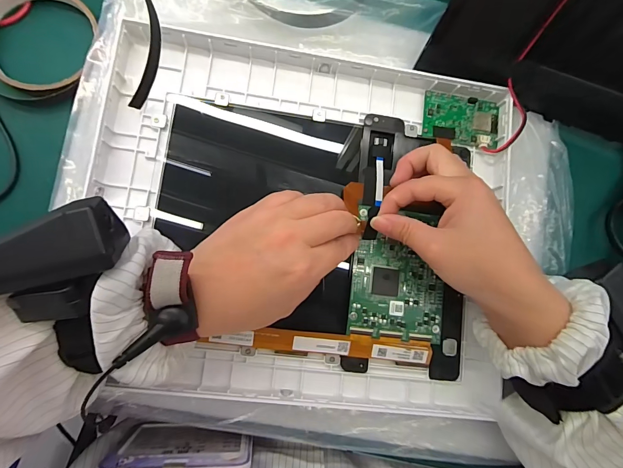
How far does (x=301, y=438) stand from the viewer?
249mm

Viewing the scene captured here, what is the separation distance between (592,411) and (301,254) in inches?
7.73

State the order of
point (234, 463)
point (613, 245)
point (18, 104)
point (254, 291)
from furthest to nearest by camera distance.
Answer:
point (613, 245)
point (18, 104)
point (234, 463)
point (254, 291)

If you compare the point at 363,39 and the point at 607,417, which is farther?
the point at 363,39

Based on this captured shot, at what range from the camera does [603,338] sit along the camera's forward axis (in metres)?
0.188

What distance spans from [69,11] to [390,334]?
369 mm

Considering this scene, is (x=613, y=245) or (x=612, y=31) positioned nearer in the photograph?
(x=612, y=31)

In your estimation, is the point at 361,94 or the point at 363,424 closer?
the point at 363,424

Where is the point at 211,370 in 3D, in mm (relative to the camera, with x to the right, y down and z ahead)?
(-70, 96, 242)

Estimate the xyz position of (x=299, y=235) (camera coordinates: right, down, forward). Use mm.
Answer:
(-7, 1, 198)

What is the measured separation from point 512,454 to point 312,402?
14.8cm

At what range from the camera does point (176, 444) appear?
10.24 inches

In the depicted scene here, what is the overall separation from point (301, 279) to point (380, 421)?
5.32 inches

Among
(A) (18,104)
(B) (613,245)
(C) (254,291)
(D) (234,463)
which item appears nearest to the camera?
(C) (254,291)

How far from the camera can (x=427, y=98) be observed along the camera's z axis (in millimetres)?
282

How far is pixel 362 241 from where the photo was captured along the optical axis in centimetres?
25.6

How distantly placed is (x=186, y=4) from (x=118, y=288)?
0.224m

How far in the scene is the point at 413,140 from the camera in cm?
27.5

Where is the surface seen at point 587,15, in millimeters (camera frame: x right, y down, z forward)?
(183, -145, 229)

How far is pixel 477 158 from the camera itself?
28.8 cm

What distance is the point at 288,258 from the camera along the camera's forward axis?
19.3cm

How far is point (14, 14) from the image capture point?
0.885 ft

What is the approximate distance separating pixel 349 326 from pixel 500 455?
14.2cm
